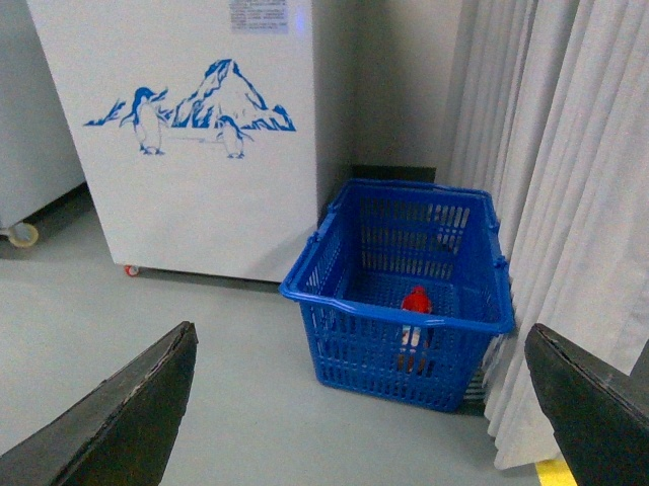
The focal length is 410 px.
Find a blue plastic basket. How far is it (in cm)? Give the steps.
Position in the image: (304, 292)
Opposite edges: (294, 263), (513, 313)
Size in the image = √((513 − 294)² + (313 − 263)²) = 225 px
Actual size ≈ 34.5 cm
Distance = focal length × actual size / size in the image = 410 × 34.5 / 225 = 62.9 cm
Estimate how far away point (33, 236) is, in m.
1.140
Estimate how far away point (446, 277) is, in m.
0.999
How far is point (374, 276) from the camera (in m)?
1.017
